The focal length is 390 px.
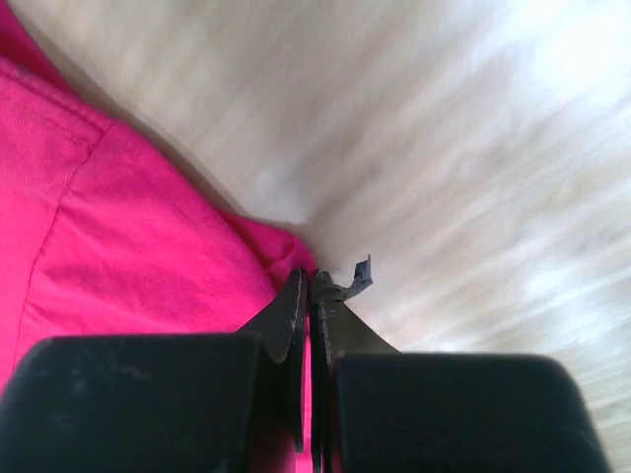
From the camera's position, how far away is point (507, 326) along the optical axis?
15.6cm

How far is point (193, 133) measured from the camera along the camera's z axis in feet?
0.420

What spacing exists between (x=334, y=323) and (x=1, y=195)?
142mm

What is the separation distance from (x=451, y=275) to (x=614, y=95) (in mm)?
74

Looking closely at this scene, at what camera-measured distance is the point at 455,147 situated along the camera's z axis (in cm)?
11.8

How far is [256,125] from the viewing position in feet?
0.405

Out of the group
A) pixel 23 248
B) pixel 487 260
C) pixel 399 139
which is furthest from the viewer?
pixel 23 248

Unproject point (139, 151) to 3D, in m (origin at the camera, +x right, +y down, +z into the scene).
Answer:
(-0.061, -0.029, 0.132)

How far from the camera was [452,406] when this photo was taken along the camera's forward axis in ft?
0.102

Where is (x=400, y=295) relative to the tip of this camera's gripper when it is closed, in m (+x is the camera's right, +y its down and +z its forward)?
(0.036, 0.006, 0.005)

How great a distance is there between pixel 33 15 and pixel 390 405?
147 millimetres

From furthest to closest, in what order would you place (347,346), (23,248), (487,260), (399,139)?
(23,248) > (487,260) > (399,139) > (347,346)

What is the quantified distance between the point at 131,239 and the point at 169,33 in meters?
0.078

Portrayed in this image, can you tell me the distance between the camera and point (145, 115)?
0.418ft

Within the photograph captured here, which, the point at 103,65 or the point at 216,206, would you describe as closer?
the point at 103,65

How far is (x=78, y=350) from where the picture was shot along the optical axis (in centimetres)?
3.4

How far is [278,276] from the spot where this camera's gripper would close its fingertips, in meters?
0.013

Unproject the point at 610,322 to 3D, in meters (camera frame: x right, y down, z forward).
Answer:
(0.113, 0.033, 0.147)

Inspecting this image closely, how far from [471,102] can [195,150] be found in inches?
3.50

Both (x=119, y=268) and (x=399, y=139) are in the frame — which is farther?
(x=119, y=268)

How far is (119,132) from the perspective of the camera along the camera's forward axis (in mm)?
130

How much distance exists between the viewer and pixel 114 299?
16.4 cm

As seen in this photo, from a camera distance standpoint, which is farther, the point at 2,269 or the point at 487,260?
the point at 2,269

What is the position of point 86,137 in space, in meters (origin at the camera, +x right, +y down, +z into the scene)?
(-0.079, -0.034, 0.132)

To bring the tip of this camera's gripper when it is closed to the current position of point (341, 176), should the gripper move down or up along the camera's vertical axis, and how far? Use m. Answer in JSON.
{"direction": "up", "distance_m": 0.038}

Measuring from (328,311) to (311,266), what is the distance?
48 mm

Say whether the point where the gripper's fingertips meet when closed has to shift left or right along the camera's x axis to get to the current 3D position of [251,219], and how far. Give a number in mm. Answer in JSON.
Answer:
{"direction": "left", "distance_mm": 22}
